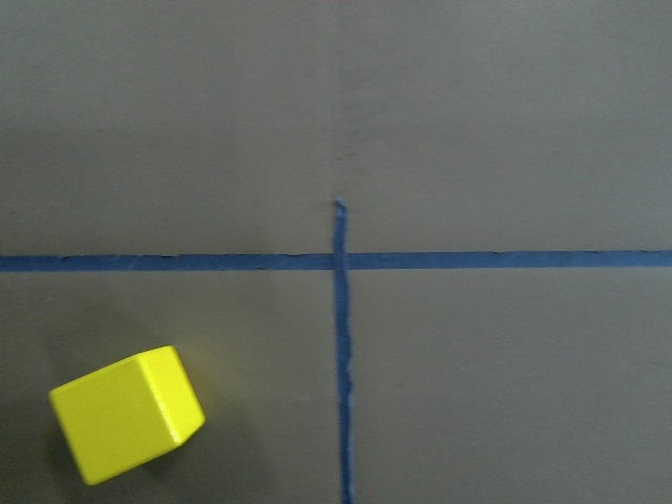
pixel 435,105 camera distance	28.1cm
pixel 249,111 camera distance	28.2cm
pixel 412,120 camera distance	28.1cm
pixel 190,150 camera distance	28.1cm
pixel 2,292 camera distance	27.8cm
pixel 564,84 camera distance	28.3cm
